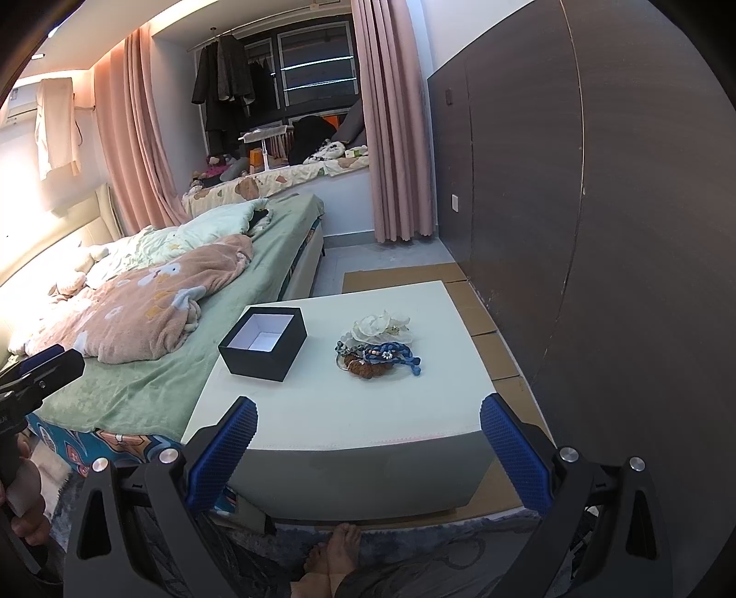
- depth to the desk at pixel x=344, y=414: 0.353 m
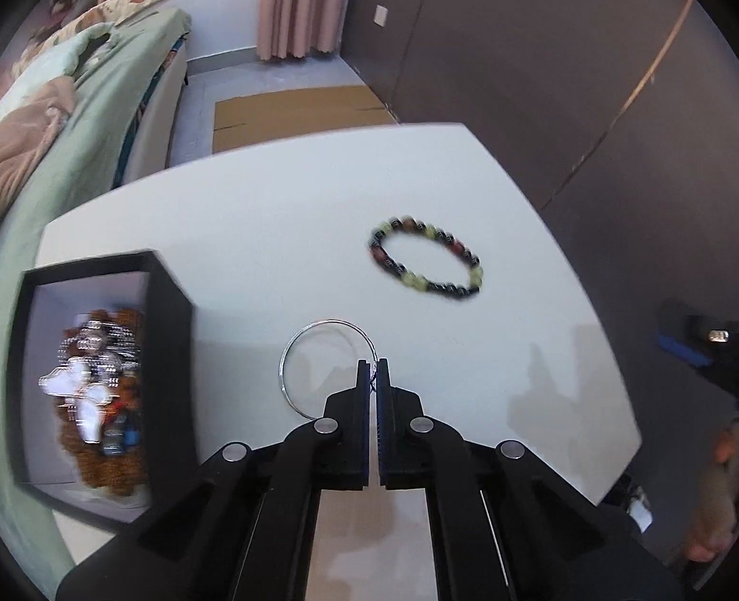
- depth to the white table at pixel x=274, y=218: 0.180 m
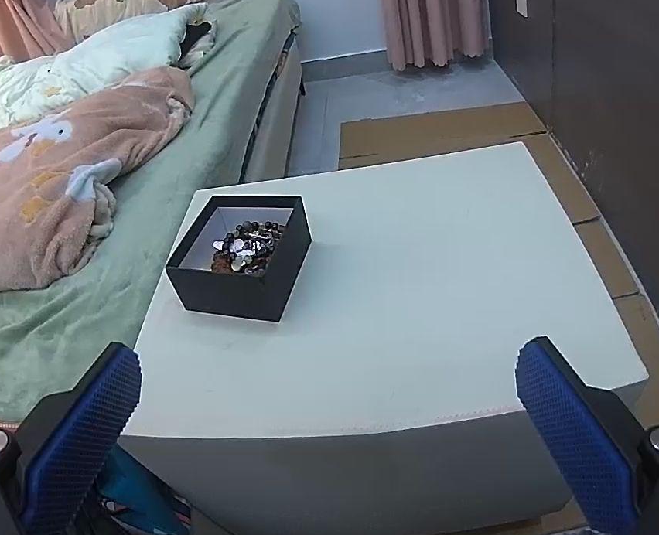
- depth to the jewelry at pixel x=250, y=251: 0.473 m
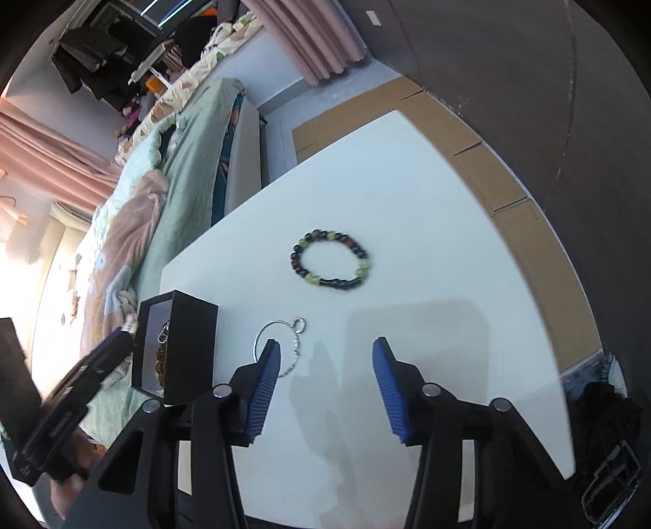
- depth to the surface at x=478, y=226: 0.150 m
